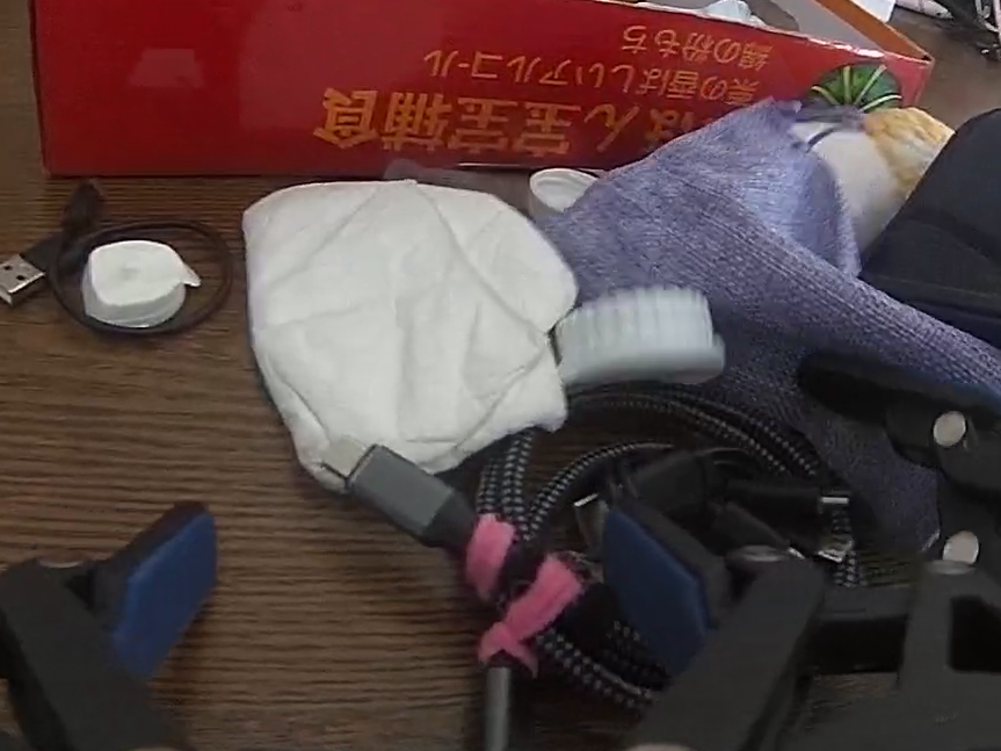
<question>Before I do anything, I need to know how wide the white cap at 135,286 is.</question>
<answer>About 3.1 centimeters</answer>
